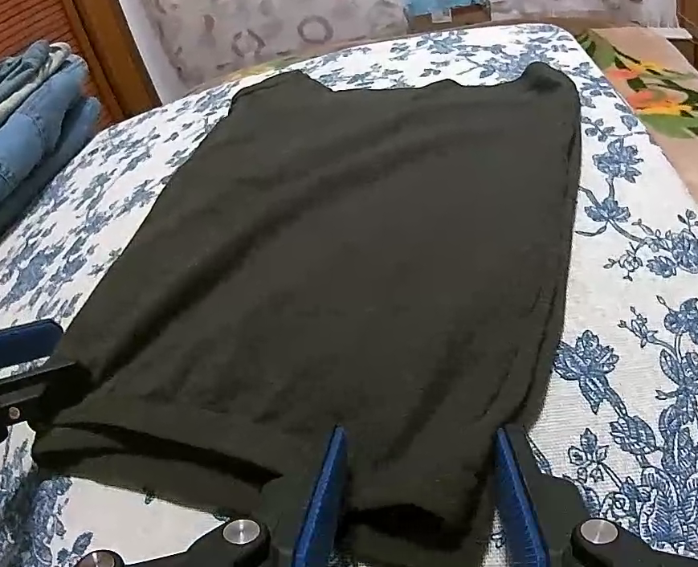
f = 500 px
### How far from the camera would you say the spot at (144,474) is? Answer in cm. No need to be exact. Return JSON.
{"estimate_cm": 16}

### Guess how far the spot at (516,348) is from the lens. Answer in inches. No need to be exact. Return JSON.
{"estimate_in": 6}

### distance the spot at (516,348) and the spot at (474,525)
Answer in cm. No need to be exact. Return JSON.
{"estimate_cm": 6}

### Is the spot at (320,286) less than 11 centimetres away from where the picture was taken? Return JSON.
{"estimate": false}

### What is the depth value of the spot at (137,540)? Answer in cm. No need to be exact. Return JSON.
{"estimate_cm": 14}

